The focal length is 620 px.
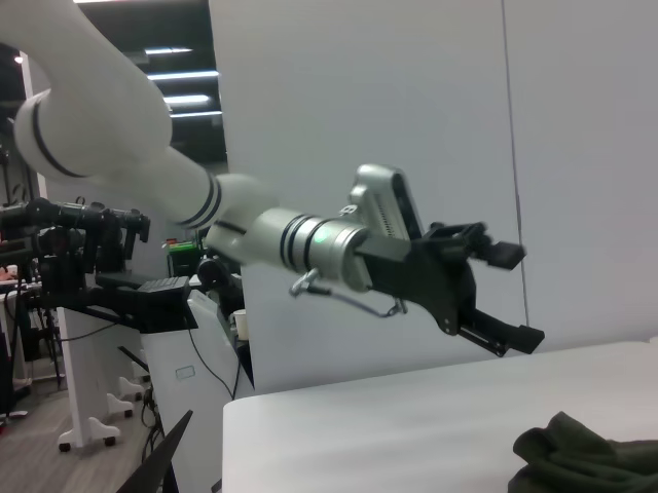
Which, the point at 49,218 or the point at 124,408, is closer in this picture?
the point at 49,218

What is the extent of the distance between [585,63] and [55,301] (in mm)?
1317

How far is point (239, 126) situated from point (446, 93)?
0.29 meters

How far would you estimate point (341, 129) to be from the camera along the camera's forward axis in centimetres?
84.9

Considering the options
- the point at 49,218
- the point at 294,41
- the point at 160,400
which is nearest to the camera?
the point at 294,41

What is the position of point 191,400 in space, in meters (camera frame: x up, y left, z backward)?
(-0.419, 0.398, -1.739)

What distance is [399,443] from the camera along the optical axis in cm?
61.1

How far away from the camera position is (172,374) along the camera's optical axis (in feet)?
5.69

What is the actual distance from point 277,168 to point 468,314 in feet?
1.28

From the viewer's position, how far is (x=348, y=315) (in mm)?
858

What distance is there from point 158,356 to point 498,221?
1.16 metres

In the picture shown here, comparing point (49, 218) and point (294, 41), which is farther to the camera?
point (49, 218)

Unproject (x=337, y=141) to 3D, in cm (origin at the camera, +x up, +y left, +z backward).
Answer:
(14.8, -0.3, -84.9)

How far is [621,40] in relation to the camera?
90.0cm

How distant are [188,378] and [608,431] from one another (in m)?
1.35

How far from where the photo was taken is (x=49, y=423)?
11.067 ft

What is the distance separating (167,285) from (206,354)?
0.24 metres

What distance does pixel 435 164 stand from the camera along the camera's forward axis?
87.2 centimetres

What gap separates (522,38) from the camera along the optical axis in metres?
0.88

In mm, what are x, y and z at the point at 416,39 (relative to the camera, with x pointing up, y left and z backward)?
(287, -112, -857)

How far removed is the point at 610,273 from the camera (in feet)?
3.00

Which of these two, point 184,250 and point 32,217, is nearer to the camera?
point 32,217

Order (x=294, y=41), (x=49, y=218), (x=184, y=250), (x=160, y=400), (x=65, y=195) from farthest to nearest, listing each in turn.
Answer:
1. (x=184, y=250)
2. (x=65, y=195)
3. (x=160, y=400)
4. (x=49, y=218)
5. (x=294, y=41)
